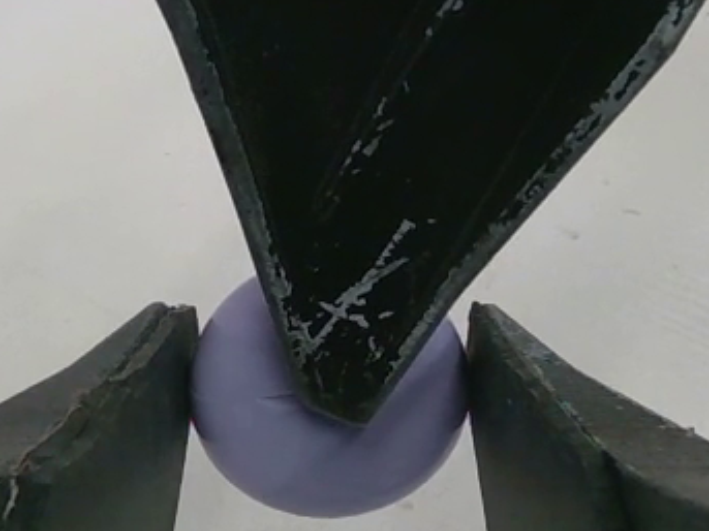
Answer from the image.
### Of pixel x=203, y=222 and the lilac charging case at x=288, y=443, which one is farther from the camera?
pixel x=203, y=222

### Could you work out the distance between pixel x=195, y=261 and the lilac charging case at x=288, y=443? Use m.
0.265

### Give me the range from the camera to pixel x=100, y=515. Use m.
0.093

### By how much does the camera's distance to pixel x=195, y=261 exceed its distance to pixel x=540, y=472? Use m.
0.294

